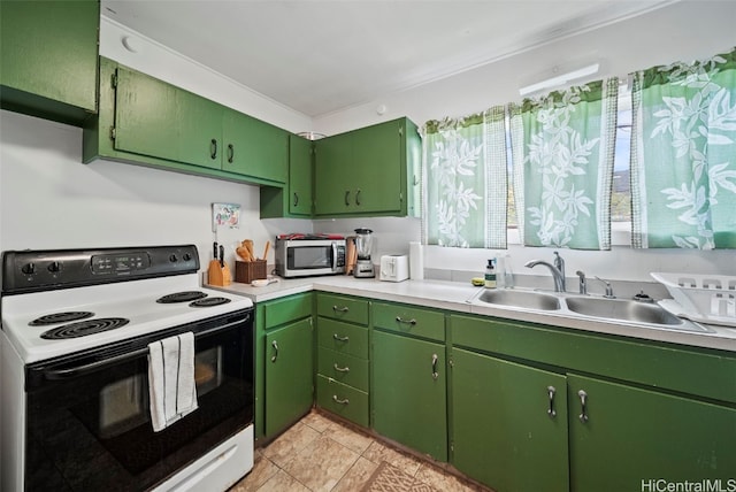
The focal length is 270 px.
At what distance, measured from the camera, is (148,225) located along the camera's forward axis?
5.62 feet

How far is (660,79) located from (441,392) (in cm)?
200

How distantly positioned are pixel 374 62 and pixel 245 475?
2.73 meters

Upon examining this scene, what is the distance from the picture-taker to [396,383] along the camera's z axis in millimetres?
1648

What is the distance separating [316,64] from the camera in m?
2.00

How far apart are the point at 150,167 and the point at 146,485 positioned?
1629 millimetres

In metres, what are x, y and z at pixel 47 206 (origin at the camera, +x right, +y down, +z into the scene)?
(-1.60, -0.20, 1.37)

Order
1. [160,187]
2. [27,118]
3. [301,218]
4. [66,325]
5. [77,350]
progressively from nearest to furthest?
[77,350], [66,325], [27,118], [160,187], [301,218]

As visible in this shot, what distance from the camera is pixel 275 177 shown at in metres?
2.13

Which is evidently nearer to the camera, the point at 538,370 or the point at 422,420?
the point at 538,370

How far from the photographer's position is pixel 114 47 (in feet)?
5.20

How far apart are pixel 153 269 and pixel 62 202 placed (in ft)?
1.70

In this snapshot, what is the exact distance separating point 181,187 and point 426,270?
1854mm

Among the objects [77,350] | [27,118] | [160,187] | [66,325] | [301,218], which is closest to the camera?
[77,350]

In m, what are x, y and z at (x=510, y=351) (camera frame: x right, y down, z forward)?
(0.67, 0.50, 1.30)

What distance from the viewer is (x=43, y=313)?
126 cm

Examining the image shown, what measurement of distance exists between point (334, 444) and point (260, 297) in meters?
1.03

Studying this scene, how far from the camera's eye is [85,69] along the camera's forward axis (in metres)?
1.21

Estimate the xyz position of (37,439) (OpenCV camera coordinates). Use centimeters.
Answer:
(-106, 62, 88)

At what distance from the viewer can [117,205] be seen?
1.59m

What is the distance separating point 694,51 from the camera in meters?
1.42

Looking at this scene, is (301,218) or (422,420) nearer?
(422,420)

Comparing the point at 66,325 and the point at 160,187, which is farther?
the point at 160,187
